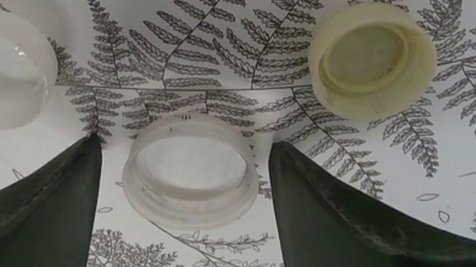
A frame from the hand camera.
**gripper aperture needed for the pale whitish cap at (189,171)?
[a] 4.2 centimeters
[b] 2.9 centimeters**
a

